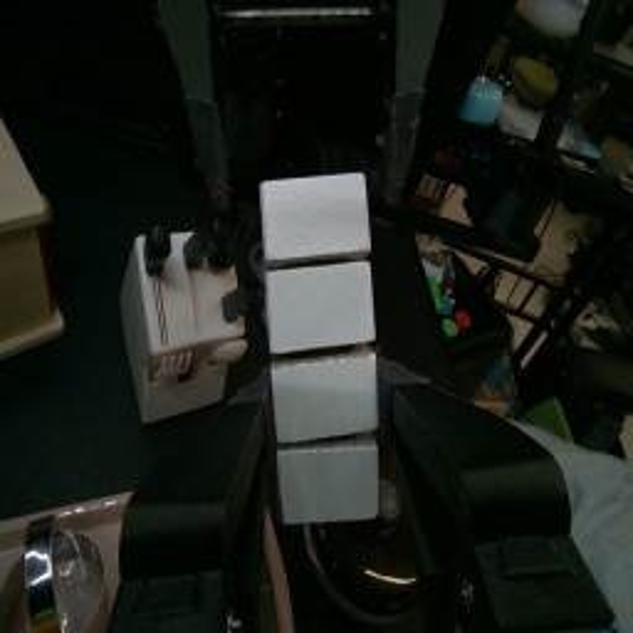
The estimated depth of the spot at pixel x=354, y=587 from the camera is 30 centimetres.
